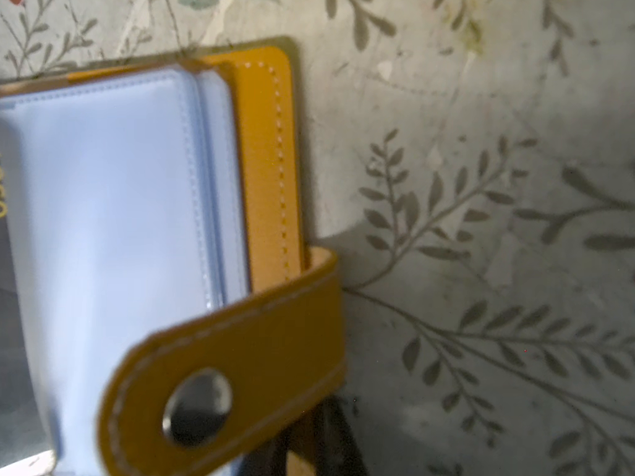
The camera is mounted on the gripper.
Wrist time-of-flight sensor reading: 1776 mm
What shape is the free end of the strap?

The free end of the strap is rounded.

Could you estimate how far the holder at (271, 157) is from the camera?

8.6 centimetres

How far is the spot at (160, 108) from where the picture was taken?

8.5 centimetres

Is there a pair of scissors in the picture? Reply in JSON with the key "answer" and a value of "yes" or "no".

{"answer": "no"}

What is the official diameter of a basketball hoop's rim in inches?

The rim of a basketball hoop is 18 inches in diameter.

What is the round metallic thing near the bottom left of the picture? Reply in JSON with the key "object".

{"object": "snap button"}

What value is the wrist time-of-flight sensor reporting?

The wrist time-of-flight sensor is reporting 1776 mm.

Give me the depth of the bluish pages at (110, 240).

9.6 centimetres

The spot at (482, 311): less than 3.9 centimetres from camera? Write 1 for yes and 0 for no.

0

